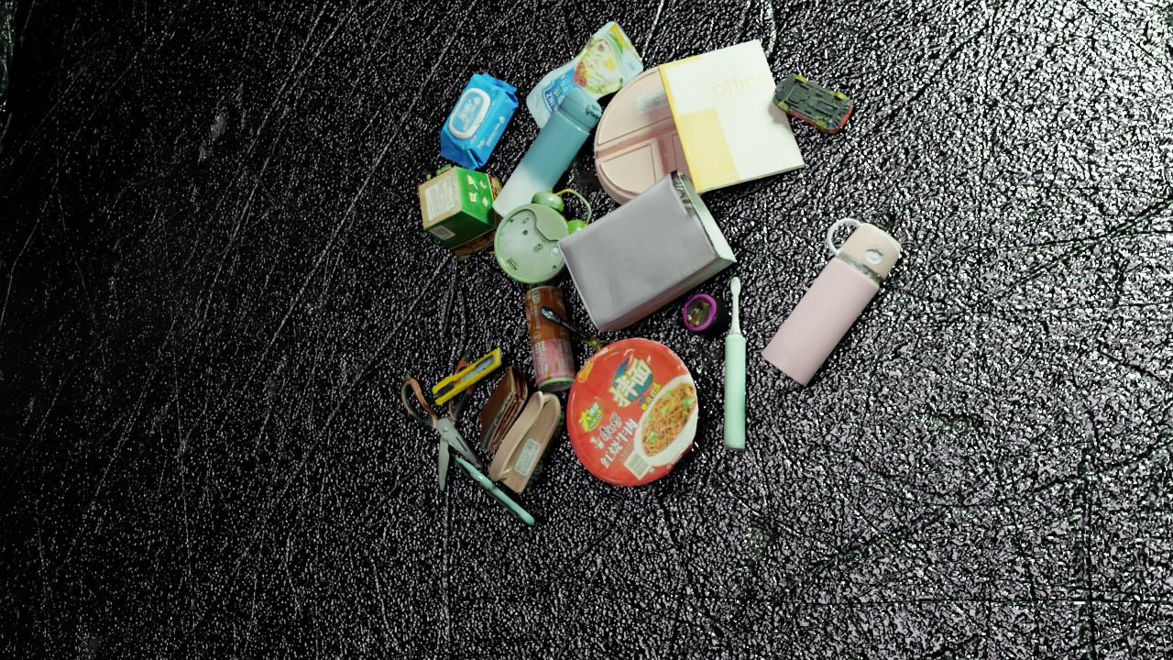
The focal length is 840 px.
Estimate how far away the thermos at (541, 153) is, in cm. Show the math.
Edge pixels: (586, 91), (502, 216)
Real size parallel to the image plane ≈ 22.8 cm
Size in pixels = √((586 − 502)² + (216 − 91)²) = 151 px
Distance = focal length × real size ÷ size in pixels = 840 × 22.8 ÷ 151 = 126.8 cm
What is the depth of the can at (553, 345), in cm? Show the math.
Edge pixels: (542, 285), (558, 392)
Real size parallel to the image plane ≈ 15.5 cm
Size in pixels = √((558 − 542)² + (392 − 285)²) = 108 px
Distance = focal length × real size ÷ size in pixels = 840 × 15.5 ÷ 108 = 120.6 cm
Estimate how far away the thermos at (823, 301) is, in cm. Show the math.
Edge pixels: (875, 226), (781, 372)
Real size parallel to the image plane ≈ 20.6 cm
Size in pixels = √((875 − 781)² + (372 − 226)²) = 174 px
Distance = focal length × real size ÷ size in pixels = 840 × 20.6 ÷ 174 = 99.4 cm
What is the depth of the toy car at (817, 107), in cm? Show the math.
Edge pixels: (777, 84), (848, 119)
Real size parallel to the image plane ≈ 10.2 cm
Size in pixels = √((848 − 777)² + (119 − 84)²) = 79 px
Distance = focal length × real size ÷ size in pixels = 840 × 10.2 ÷ 79 = 108.5 cm
